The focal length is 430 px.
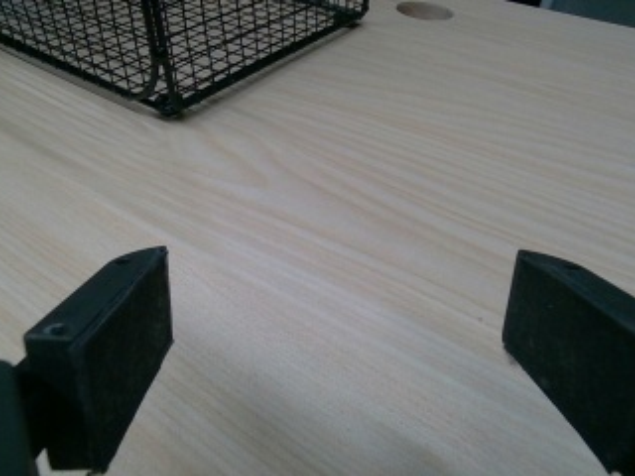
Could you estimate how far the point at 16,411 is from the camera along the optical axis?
0.047 m

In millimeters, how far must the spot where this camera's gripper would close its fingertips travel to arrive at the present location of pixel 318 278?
46

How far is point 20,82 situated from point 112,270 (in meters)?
0.236

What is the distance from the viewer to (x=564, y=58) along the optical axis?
315 millimetres

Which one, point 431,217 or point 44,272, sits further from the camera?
point 431,217

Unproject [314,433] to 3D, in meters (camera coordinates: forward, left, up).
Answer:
(0.119, 0.001, -0.054)

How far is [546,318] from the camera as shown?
8.2 cm

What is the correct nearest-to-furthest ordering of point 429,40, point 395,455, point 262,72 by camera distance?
point 395,455, point 262,72, point 429,40

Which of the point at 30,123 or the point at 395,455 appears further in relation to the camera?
the point at 30,123

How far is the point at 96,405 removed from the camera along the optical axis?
0.060 meters

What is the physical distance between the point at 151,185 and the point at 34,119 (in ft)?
0.290

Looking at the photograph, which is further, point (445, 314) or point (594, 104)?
point (594, 104)

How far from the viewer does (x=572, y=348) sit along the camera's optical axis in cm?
7.7

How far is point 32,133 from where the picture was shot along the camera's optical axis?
0.681ft

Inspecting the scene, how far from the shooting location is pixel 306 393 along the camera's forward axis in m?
0.127

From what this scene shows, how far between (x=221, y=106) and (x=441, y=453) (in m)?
0.198

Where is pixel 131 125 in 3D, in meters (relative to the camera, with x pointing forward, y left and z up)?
(0.218, 0.096, 0.058)

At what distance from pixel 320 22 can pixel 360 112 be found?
0.403 ft

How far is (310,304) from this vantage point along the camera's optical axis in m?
0.149

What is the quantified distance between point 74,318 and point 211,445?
2.73 inches

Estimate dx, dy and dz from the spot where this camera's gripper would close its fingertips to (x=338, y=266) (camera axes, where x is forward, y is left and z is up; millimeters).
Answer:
(50, -5, -4)

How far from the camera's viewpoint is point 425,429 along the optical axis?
12.3 cm

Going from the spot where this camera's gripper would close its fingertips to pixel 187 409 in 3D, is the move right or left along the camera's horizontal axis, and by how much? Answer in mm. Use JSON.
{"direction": "left", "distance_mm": 40}

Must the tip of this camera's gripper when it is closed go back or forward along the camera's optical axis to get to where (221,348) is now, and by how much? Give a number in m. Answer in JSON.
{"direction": "forward", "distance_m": 0.022}

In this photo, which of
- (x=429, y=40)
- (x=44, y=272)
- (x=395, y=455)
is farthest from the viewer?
(x=429, y=40)

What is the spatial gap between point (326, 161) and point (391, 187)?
0.034 metres

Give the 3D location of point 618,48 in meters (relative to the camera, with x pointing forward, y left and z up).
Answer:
(0.334, -0.226, 0.143)
